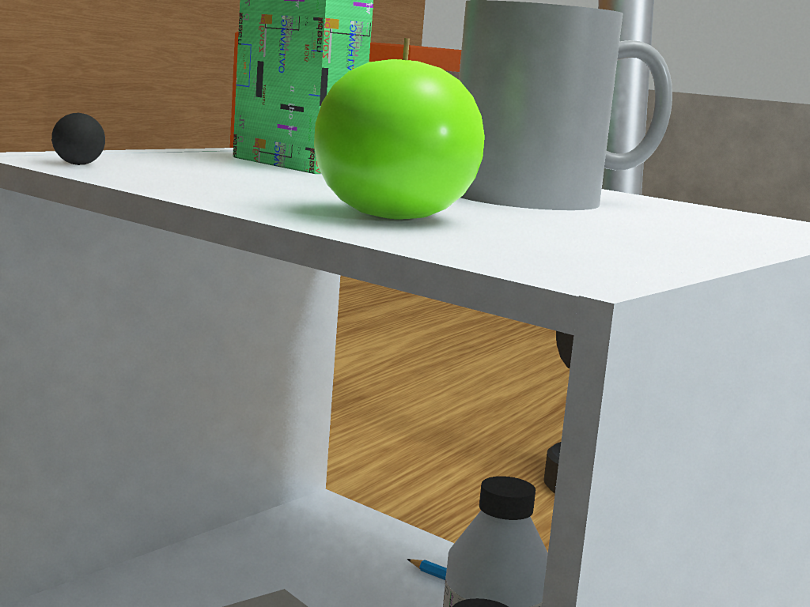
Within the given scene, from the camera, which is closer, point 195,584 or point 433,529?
point 195,584

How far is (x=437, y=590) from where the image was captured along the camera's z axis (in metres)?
0.784

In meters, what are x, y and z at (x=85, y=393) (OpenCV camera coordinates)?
(-0.212, 0.060, 0.733)

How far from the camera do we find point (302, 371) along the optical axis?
894mm

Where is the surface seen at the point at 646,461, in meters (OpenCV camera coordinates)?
(0.095, 0.062, 0.432)

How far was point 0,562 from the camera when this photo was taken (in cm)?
70.8

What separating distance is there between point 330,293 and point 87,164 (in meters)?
0.291

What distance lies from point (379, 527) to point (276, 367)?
15.2 centimetres

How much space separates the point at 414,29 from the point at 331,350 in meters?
4.573

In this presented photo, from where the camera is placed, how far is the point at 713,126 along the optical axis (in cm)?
202.3

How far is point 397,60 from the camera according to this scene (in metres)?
0.518

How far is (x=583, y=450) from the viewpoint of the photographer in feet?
1.309

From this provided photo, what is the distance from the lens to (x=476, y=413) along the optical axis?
4.017ft

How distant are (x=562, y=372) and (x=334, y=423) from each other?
38.0 cm

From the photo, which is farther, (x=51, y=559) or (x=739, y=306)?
(x=51, y=559)

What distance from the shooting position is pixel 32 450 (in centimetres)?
70.9

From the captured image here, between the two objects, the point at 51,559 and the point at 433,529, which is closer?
the point at 51,559
